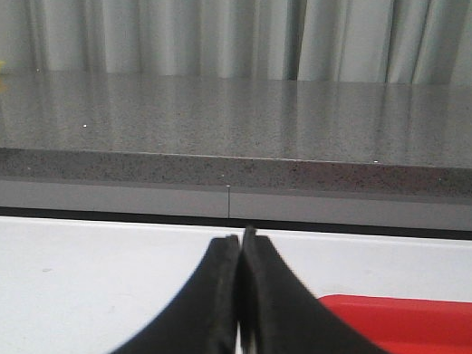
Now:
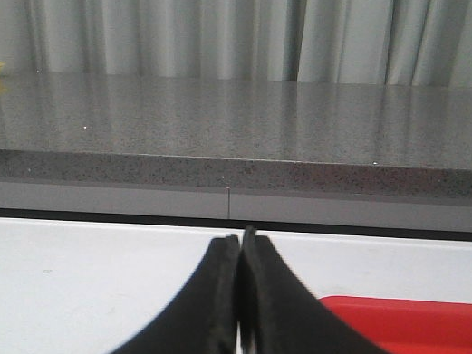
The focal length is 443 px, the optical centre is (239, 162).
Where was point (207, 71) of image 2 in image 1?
[208, 70]
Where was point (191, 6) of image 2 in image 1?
[191, 5]
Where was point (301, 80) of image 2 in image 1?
[301, 78]
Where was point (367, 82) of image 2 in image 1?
[367, 81]
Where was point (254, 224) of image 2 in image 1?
[254, 224]
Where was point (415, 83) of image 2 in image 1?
[415, 82]
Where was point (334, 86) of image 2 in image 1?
[335, 84]
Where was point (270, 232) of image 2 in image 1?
[270, 231]
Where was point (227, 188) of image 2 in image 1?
[228, 187]
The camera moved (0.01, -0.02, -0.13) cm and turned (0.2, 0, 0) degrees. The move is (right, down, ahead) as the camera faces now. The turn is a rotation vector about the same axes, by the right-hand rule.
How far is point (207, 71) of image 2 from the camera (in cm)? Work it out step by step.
In image 1: (208, 70)
Lens distortion: small
Corrected for the turn = (208, 70) rotated by (-0.2, 0, 0) degrees = (208, 72)
Shift in x = 208 - 207 = 1 px, too small to triangulate
Estimated depth ~ 116.3 cm
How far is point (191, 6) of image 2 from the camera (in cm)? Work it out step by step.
In image 1: (191, 5)
Lens distortion: small
Corrected for the turn = (191, 5) rotated by (-0.2, 0, 0) degrees = (191, 7)
Shift in y = 7 - 6 = 1 px, too small to triangulate
Estimated depth ~ 110.7 cm
